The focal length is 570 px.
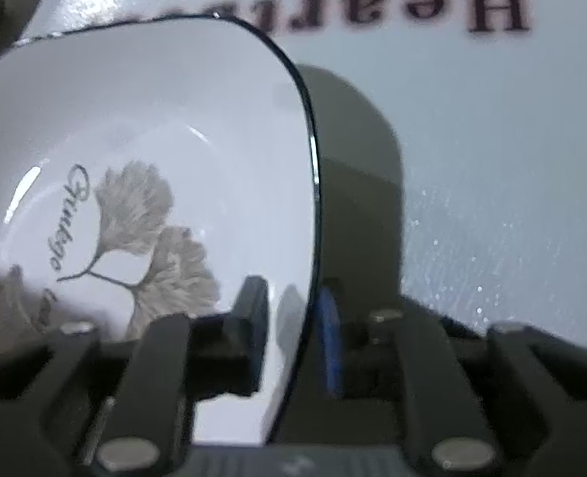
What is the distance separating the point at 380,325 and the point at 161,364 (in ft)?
0.128

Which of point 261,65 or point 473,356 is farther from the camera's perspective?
point 261,65

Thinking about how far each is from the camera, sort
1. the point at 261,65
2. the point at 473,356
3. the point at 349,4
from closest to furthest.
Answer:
the point at 473,356, the point at 261,65, the point at 349,4

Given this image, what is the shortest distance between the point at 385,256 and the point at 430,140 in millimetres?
46

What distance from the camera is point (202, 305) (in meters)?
0.184

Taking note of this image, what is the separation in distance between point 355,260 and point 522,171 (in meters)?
0.068

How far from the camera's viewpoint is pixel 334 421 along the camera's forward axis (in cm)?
17.3

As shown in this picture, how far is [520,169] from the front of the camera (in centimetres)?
18.9

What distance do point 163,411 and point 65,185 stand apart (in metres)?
0.165

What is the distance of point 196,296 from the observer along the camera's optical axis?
0.186 metres

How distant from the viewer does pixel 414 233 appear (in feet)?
0.642

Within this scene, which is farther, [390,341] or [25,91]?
[25,91]

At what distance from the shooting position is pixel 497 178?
0.191 m

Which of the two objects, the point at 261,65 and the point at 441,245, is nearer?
the point at 261,65

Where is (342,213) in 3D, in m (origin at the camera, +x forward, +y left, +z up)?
(0.206, -0.018, 0.009)

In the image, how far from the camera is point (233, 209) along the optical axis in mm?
183

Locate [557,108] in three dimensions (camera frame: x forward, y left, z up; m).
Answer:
(0.189, -0.097, 0.046)

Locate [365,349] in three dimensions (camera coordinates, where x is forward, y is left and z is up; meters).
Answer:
(0.098, -0.012, -0.020)

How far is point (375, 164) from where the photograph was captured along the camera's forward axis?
20.6 centimetres

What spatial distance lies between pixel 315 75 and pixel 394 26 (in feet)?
0.126

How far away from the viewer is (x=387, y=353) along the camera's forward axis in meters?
0.095

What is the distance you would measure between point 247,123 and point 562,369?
0.127 metres

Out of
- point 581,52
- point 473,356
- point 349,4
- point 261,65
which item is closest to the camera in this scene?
point 473,356
